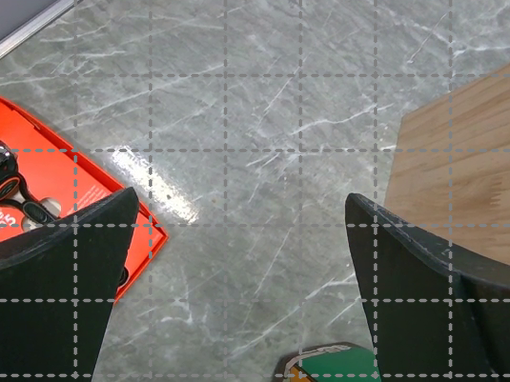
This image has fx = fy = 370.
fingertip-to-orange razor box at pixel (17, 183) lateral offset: Left: 6.7 in.
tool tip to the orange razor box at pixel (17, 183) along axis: 3.0 in.
